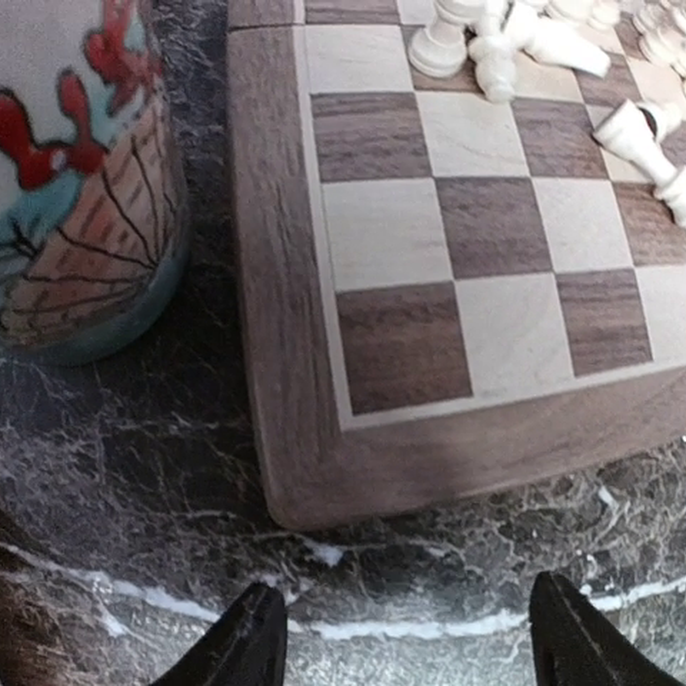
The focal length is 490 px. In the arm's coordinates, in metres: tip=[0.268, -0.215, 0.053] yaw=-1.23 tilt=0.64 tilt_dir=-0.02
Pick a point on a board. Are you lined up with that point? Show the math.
Board: pixel (482, 313)
Where the gripper would land if lowered straight down: (370, 556)
Gap right in the picture ≈ 0.025 m
Gap up in the picture ≈ 0.067 m
Picture right, in the arm's axes = (cos(yaw), sin(yaw)) = (cos(-1.23), sin(-1.23)) = (0.334, -0.942)
Picture up, in the arm's axes = (-sin(yaw), cos(yaw)) = (0.942, 0.334)
Move = gap right × picture right + gap up × picture up = 0.025 × (0.334, -0.942) + 0.067 × (0.942, 0.334) = (0.071, -0.001) m
Target = tip + move = (0.268, -0.215) + (0.071, -0.001) = (0.339, -0.216) m
Length of the move = √(0.071² + (-0.001)²) = 0.071 m
Lined up (within 0.02 m)? 0.071 ≥ 0.02, so no
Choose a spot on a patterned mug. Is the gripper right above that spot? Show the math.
Patterned mug: pixel (72, 196)
Where the gripper would land if lowered straight down: (370, 556)
Gap right in the picture ≈ -0.057 m
Gap up in the picture ≈ 0.068 m
Picture right, in the arm's axes = (cos(yaw), sin(yaw)) = (cos(-1.23), sin(-1.23)) = (0.334, -0.942)
Picture up, in the arm's axes = (-sin(yaw), cos(yaw)) = (0.942, 0.334)
Move = gap right × picture right + gap up × picture up = -0.057 × (0.334, -0.942) + 0.068 × (0.942, 0.334) = (0.045, 0.076) m
Target = tip + move = (0.268, -0.215) + (0.045, 0.076) = (0.313, -0.139) m
Length of the move = √(0.045² + 0.076²) = 0.088 m
Lined up (within 0.02 m)? 0.088 ≥ 0.02, so no
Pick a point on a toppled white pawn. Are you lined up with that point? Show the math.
Toppled white pawn: pixel (625, 132)
Where the gripper would land if lowered straight down: (370, 556)
Gap right in the picture ≈ 0.072 m
Gap up in the picture ≈ 0.124 m
Picture right, in the arm's axes = (cos(yaw), sin(yaw)) = (cos(-1.23), sin(-1.23)) = (0.334, -0.942)
Picture up, in the arm's axes = (-sin(yaw), cos(yaw)) = (0.942, 0.334)
Move = gap right × picture right + gap up × picture up = 0.072 × (0.334, -0.942) + 0.124 × (0.942, 0.334) = (0.141, -0.026) m
Target = tip + move = (0.268, -0.215) + (0.141, -0.026) = (0.409, -0.241) m
Length of the move = √(0.141² + (-0.026)²) = 0.143 m
Lined up (within 0.02 m)? 0.143 ≥ 0.02, so no
